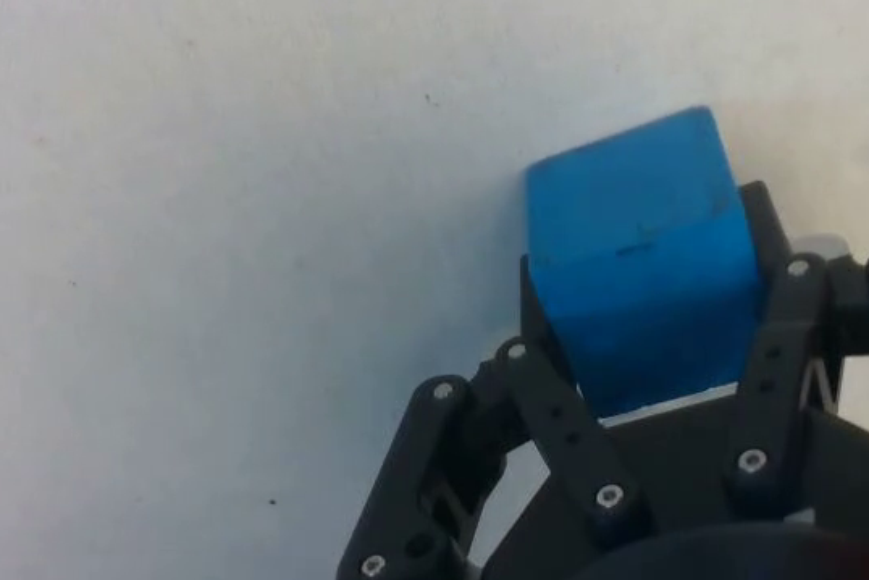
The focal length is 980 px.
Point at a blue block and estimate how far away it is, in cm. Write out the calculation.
Location: (643, 257)
Endpoints: (541, 301), (748, 232)
Span in pixels = √((748 - 541)² + (301 - 232)²) = 218 px
True span ≈ 4.7 cm
Distance from the camera = focal length · true span / span in pixels = 980 · 4.7 / 218 = 21.1 cm
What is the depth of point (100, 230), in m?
0.265
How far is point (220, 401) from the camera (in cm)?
30.6
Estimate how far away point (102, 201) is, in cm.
25.9
